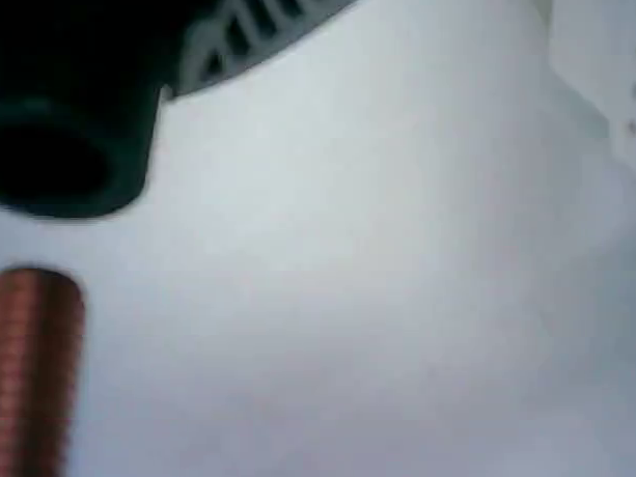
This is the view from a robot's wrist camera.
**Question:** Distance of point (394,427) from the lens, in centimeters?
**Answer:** It's about 24.6 cm away.

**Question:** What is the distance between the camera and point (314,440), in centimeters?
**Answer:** About 24.3 cm from the camera.

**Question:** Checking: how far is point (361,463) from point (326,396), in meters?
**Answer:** I get 0.036 m.

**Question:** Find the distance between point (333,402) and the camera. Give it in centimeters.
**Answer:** About 25.3 cm.

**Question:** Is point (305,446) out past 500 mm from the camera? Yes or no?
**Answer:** no

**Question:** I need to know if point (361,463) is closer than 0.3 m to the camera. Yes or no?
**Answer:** yes

